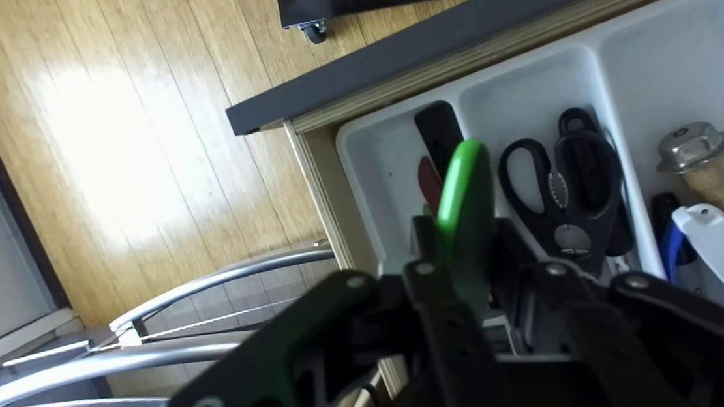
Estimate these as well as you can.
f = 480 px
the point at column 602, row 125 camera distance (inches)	12.8
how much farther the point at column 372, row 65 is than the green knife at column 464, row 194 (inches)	5.0
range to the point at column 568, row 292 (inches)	4.6
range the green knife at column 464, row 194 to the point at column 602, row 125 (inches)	8.8
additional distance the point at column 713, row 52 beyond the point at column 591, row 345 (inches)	8.6
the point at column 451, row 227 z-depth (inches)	5.9
